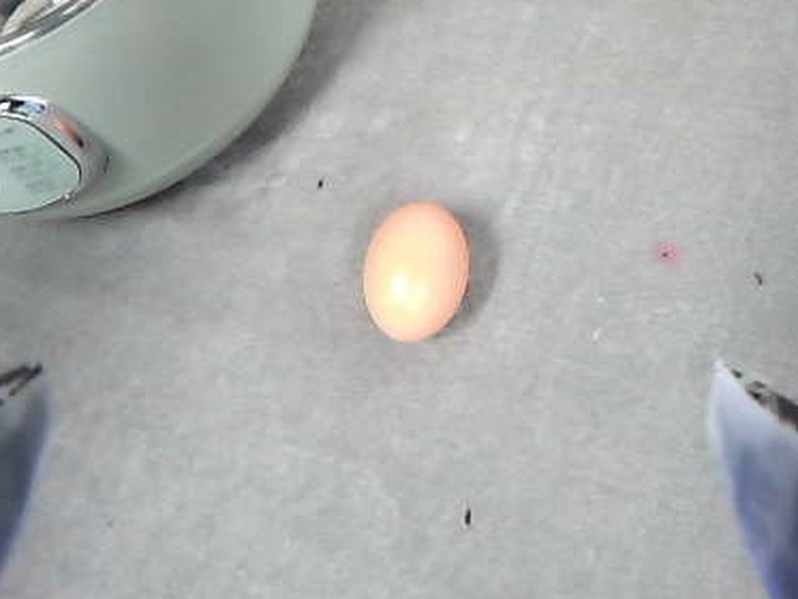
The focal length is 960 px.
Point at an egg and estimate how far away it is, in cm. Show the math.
Position in the image: (416, 270)
Endpoints: (416, 204), (416, 341)
Size in the image = 341 − 204 = 137 px
Physical size ≈ 5.6 cm
Depth = focal length × physical size / size in the image = 960 × 5.6 / 137 = 39.2 cm
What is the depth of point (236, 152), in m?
0.466
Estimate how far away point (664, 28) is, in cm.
44.3
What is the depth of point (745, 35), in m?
0.432
